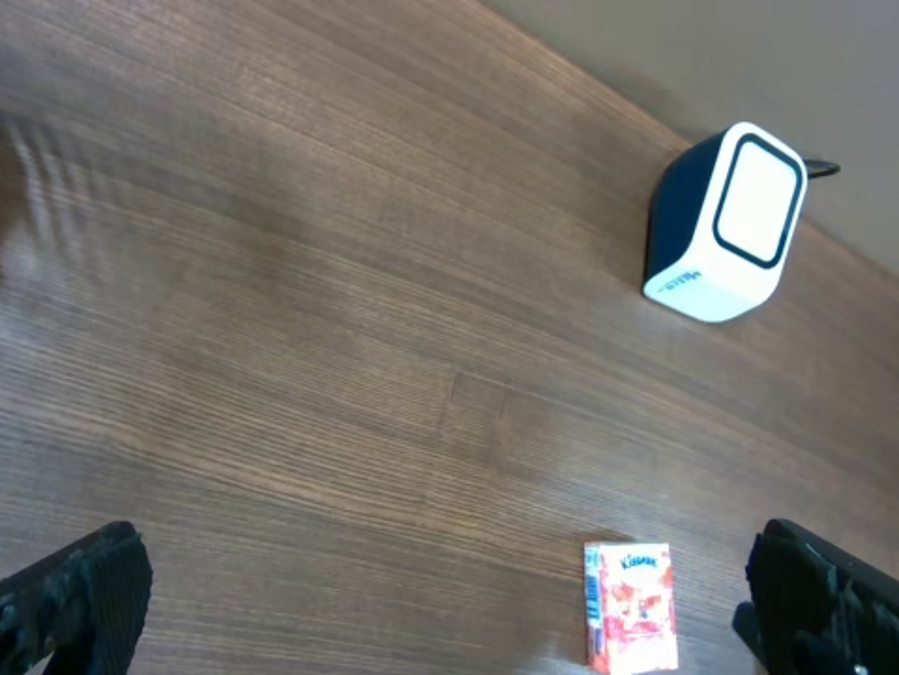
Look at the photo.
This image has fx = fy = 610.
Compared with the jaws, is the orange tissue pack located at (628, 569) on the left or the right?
right

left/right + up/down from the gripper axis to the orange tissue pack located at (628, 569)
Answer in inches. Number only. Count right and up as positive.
(4.4, -8.8)

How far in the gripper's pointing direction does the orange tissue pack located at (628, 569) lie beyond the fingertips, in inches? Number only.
8.2

